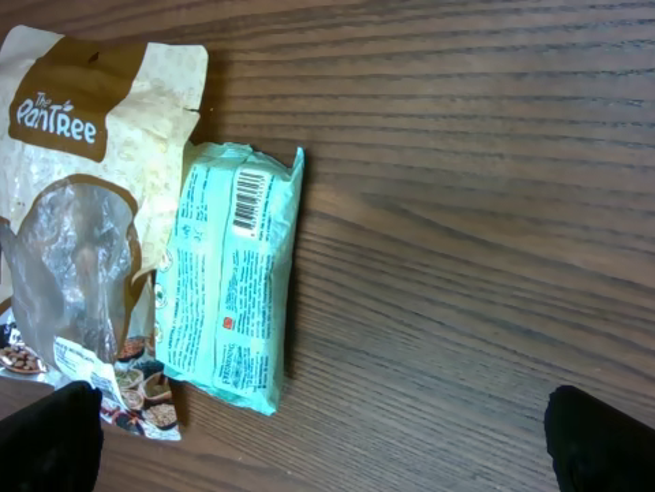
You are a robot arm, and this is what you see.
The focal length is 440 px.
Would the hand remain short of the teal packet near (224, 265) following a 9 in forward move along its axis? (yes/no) no
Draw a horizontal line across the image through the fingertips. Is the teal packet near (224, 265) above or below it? In the image, the teal packet near (224, 265) is above the fingertips.
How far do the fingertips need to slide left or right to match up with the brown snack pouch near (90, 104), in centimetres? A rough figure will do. Lining my fingers up with the brown snack pouch near (90, 104) takes a sideways move of 12 cm to the left.
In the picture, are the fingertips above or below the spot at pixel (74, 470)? In the picture, the fingertips are above the spot at pixel (74, 470).
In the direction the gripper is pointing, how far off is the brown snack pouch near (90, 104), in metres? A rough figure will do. For the fingertips to be even with the brown snack pouch near (90, 104), the arm must advance 0.15 m.
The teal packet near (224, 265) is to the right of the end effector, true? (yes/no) no
